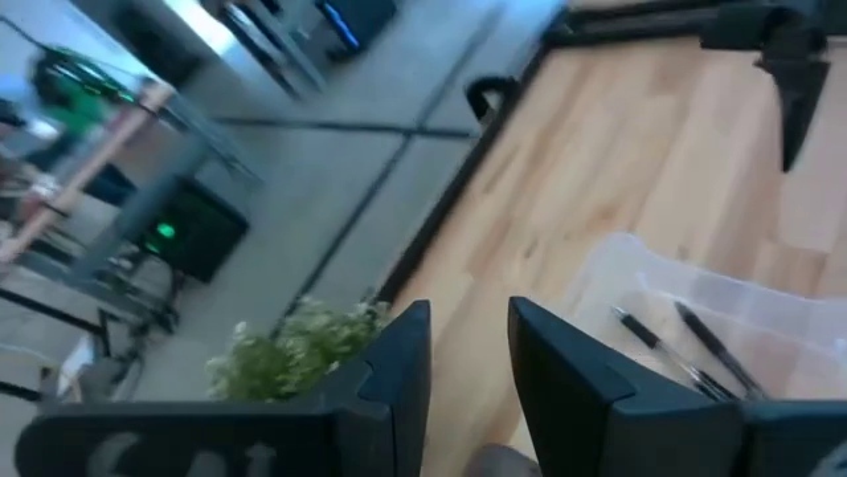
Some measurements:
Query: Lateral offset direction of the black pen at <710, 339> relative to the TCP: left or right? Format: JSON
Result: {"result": "right"}
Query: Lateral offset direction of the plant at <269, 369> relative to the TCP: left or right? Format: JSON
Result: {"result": "left"}
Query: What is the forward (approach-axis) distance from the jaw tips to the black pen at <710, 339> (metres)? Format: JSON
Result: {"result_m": 0.213}
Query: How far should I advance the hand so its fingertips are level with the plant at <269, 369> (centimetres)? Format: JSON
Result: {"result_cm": 16.8}
